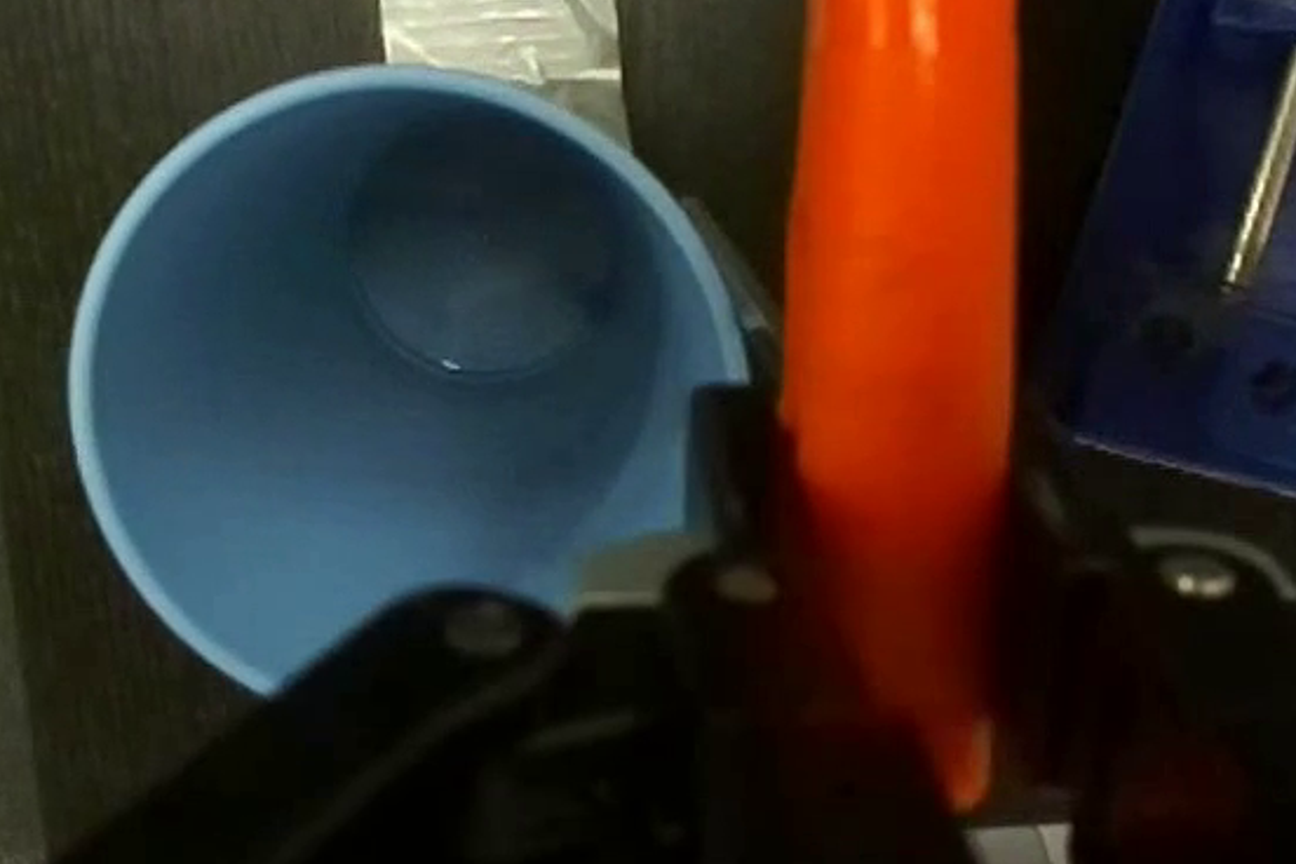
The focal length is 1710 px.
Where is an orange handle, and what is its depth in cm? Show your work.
Pixel: (905, 144)
Edge pixels: (784, 344), (1012, 351)
Apparent size = sqrt((1012 - 784)**2 + (351 - 344)**2) = 228 px
Real size ~ 2.1 cm
Depth = focal length * real size / apparent size = 1710 * 2.1 / 228 = 15.8 cm
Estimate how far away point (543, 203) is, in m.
0.352
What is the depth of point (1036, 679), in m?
0.146
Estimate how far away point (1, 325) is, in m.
0.355
